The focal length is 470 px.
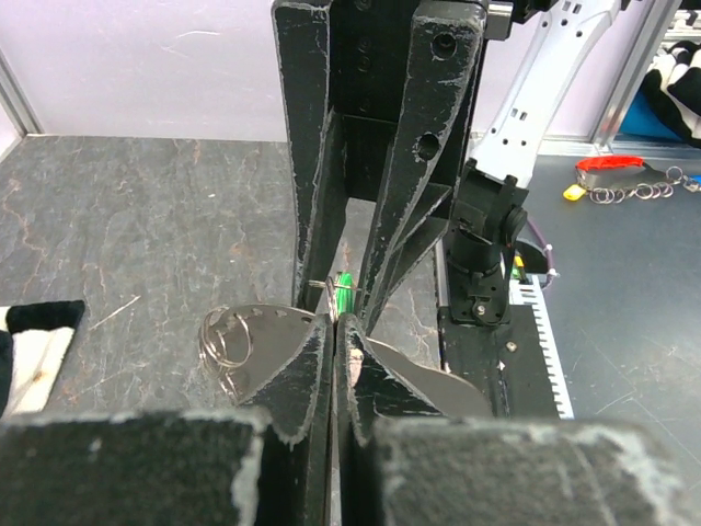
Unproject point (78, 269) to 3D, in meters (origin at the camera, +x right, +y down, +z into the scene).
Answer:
(-0.359, 0.008, 0.614)

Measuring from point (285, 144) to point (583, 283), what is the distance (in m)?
0.51

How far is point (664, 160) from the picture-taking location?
777mm

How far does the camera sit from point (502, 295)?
0.58 m

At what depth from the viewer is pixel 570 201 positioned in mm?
711

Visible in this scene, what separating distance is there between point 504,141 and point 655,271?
298 millimetres

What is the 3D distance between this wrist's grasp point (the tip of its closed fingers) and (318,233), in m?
0.04

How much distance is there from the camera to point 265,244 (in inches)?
25.46

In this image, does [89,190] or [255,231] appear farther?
[89,190]

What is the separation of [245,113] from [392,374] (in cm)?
79.8

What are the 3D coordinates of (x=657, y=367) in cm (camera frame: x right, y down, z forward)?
(33.8, 11.5, 52.3)

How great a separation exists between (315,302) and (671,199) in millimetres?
734

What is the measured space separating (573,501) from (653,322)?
638mm

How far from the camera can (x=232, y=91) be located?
791 mm

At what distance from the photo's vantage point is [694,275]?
2.017 ft

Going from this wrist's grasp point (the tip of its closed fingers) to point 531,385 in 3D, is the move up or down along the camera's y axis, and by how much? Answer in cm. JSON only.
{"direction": "down", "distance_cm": 11.1}

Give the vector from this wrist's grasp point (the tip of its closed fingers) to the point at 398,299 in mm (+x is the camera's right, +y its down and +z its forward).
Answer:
(63, 26, 437)

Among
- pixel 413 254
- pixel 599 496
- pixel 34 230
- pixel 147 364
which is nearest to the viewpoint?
pixel 599 496

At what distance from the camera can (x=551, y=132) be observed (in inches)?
32.20

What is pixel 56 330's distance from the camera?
1.744 feet

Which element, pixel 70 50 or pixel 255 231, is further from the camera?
pixel 70 50

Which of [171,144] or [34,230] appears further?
[171,144]

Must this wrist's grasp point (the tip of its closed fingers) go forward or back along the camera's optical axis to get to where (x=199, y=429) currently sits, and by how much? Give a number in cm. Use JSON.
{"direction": "back", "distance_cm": 11.6}

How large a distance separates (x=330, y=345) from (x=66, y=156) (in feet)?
2.75

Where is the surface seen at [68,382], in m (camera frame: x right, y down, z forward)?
(-0.306, 0.130, 0.503)

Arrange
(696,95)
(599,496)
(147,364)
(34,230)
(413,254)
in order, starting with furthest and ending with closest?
(696,95) > (34,230) > (147,364) > (413,254) > (599,496)

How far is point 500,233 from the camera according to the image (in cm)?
52.4
